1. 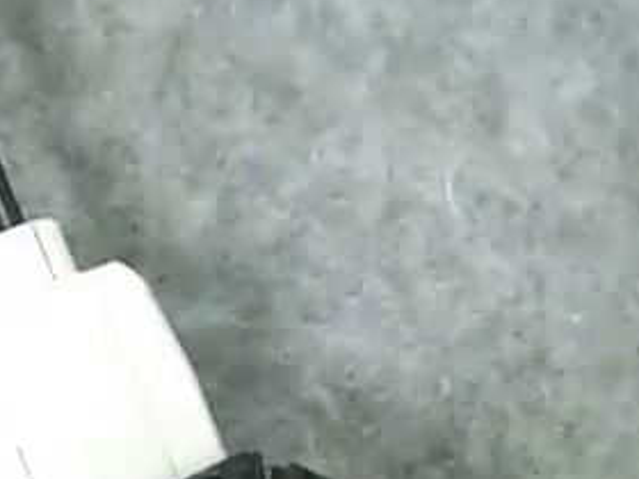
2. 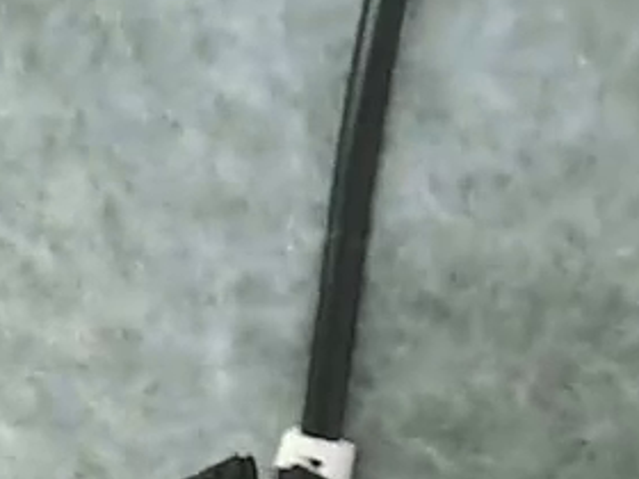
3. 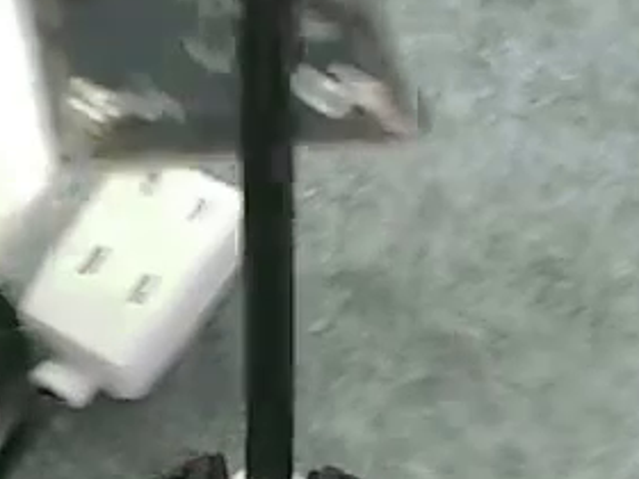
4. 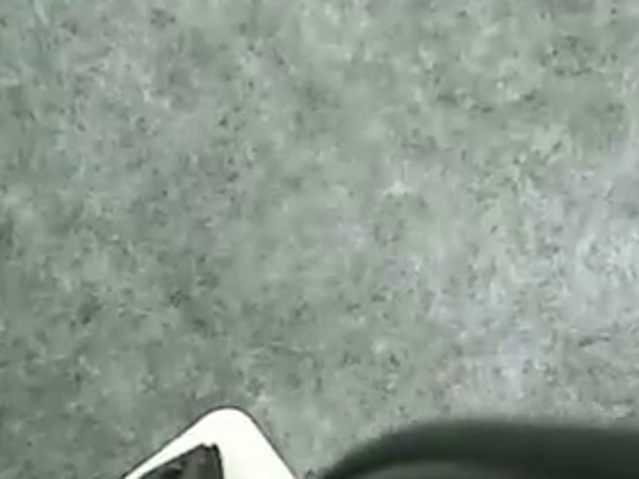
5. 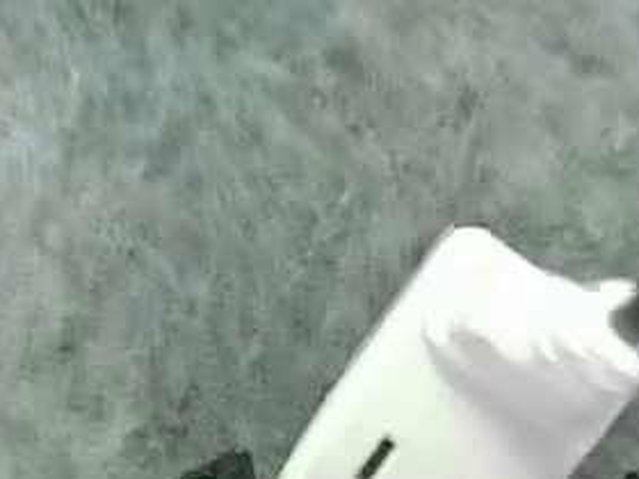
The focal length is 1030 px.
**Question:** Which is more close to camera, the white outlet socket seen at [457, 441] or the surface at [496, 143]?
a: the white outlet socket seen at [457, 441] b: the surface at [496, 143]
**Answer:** a: the white outlet socket seen at [457, 441]

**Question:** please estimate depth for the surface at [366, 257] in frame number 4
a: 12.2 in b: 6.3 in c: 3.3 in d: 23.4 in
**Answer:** b: 6.3 in

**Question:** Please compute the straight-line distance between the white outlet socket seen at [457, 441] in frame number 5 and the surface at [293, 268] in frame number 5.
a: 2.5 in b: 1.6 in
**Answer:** b: 1.6 in

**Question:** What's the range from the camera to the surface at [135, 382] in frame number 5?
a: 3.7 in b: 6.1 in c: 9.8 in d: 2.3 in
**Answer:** b: 6.1 in

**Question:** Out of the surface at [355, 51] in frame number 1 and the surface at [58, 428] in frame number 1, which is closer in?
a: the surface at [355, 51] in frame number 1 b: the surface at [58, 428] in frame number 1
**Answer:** b: the surface at [58, 428] in frame number 1

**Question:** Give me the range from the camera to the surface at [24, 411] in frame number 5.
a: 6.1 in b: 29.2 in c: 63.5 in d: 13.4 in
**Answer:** a: 6.1 in

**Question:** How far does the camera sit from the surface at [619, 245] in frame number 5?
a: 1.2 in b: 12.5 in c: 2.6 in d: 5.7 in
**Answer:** d: 5.7 in

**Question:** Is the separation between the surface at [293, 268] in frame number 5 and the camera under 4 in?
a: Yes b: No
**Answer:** b: No

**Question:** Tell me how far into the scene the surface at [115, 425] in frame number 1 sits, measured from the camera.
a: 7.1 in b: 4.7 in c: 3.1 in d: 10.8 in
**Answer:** b: 4.7 in

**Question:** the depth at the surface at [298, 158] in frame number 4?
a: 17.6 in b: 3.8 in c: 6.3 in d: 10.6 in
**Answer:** c: 6.3 in

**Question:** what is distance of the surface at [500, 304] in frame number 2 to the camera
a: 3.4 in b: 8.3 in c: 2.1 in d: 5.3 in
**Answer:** d: 5.3 in

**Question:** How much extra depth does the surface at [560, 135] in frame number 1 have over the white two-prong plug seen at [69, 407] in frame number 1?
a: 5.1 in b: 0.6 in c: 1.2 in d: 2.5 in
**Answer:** c: 1.2 in

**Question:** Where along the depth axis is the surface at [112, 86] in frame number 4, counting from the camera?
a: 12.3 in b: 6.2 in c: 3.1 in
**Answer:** b: 6.2 in

